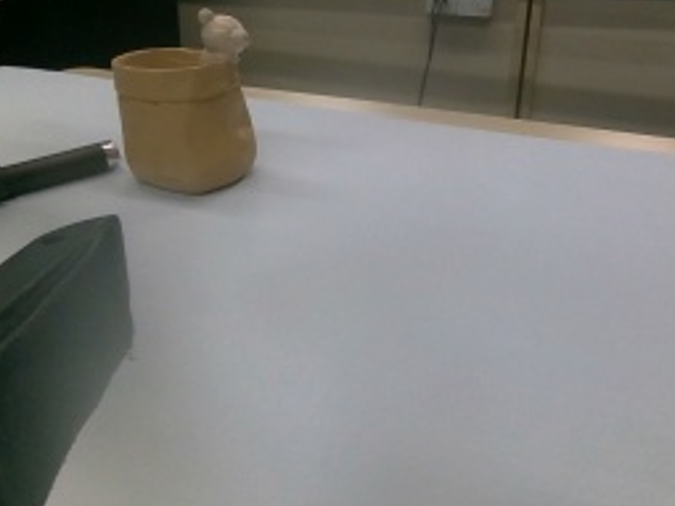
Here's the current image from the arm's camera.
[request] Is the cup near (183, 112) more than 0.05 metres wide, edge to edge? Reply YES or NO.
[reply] YES.
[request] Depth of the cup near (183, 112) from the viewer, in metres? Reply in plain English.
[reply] Maybe 0.336 metres.
